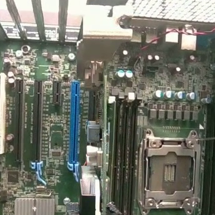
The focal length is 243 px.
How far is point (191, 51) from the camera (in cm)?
27.6
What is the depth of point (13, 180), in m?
0.27
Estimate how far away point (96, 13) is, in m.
0.11
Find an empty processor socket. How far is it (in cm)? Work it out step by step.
Location: (172, 170)
Opposite edges: (168, 138), (168, 208)
Span in pixels = 208 - 138 = 70 px
Physical span: about 8.3 cm
Depth = focal length * physical span / span in pixels = 243 * 8.3 / 70 = 28.8 cm
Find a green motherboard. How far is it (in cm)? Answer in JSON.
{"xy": [49, 145], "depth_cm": 27.5}
